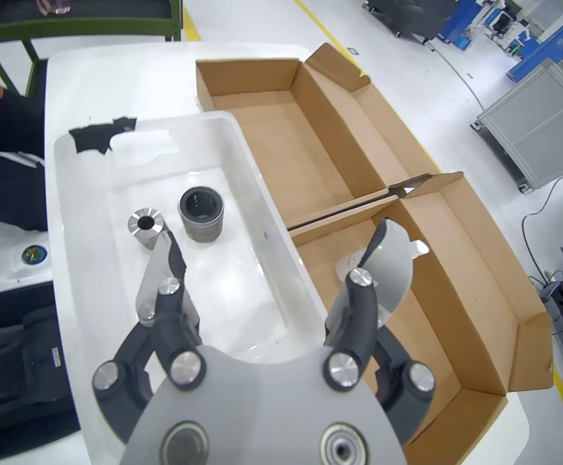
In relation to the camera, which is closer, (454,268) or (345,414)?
(345,414)

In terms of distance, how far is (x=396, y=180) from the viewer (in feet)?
1.182

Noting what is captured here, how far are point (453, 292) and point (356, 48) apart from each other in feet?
8.590

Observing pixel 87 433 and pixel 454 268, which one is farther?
pixel 454 268

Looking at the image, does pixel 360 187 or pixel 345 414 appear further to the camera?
pixel 360 187

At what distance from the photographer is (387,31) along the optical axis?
2540 mm

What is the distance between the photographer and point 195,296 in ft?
0.881

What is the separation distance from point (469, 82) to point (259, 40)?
3.177 metres

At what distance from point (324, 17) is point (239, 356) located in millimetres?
3084

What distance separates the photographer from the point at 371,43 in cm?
219.6

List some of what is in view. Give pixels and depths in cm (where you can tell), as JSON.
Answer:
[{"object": "dark ring-shaped bearing", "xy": [202, 215]}, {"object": "bore", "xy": [145, 226], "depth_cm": 24.6}, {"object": "clear plastic bin", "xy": [235, 158]}]

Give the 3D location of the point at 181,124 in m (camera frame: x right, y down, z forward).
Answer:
(-0.110, -0.119, 0.251)

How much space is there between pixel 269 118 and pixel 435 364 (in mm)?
514

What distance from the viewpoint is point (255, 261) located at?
303 mm

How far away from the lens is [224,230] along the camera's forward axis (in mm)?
310

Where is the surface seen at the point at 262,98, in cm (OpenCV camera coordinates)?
(-2.3, -25.9, 43.4)

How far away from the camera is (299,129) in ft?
1.395

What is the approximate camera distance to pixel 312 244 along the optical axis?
1.089 ft
